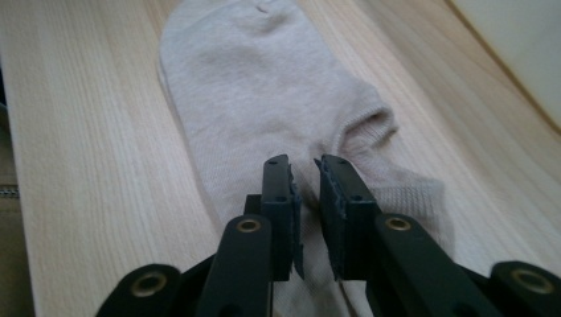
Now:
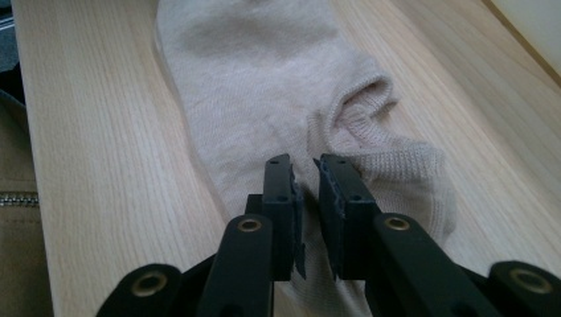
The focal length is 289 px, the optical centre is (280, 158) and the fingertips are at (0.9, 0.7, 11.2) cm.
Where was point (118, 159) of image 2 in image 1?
[95, 166]
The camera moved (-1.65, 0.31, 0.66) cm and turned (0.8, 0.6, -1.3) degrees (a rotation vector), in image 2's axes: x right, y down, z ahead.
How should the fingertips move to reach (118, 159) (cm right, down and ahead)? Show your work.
In image 1: (95, 166)
Lens distortion: small
With the camera's turn undone = (95, 166) rotated by (-0.8, -0.6, 1.3) degrees = (90, 166)
Shift in x = 90 - 118 = -28 px
Pixels from centre = 90 - 280 = -190 px
Depth = (focal length * move right - pixels from centre * move ahead) / shift = (289 * (-1.65) - (-190) * 0.66) / (-28) = (-476.85 - (-125.4)) / (-28) = -351.45 / (-28) = 12.6 cm
Right of the camera = (x - centre x) * depth / focal length = (118 - 280) * 12.6 / 289 = -7.1 cm
Down from the camera = (y - centre y) * depth / focal length = (159 - 158) * 12.6 / 289 = 0.0 cm
Offset = (right, down, depth) - fingertips = (-7.1, 0.0, 12.6) - (0.9, 0.7, 11.2) = (-8.0, -0.7, 1.4) cm
Would closing now pinch that exact spot? no
